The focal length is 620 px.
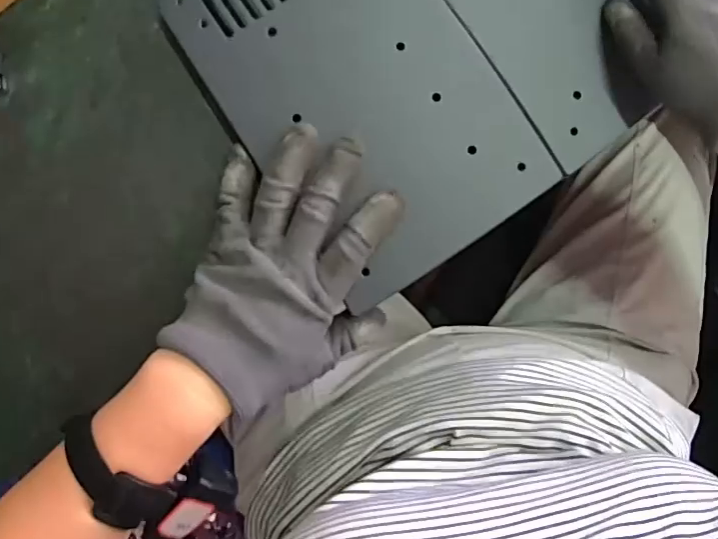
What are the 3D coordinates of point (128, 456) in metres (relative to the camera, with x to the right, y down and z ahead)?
(-0.120, 0.103, 0.303)

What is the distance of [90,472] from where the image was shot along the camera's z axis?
0.300 m

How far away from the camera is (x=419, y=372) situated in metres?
0.442

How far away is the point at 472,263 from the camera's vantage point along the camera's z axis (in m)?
0.622

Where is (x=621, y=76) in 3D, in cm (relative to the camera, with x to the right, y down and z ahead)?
(16.6, -11.3, 34.3)

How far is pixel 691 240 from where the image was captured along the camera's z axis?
0.516 m

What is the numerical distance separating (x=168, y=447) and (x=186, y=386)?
0.121ft

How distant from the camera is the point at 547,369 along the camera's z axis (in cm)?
42.0

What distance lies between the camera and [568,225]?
0.555m

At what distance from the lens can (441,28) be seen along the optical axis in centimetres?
34.6

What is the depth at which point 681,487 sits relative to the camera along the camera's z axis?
0.832ft

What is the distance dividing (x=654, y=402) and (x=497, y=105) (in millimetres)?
261

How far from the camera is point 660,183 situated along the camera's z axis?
20.06 inches

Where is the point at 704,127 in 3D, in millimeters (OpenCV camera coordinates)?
(196, -71, 298)
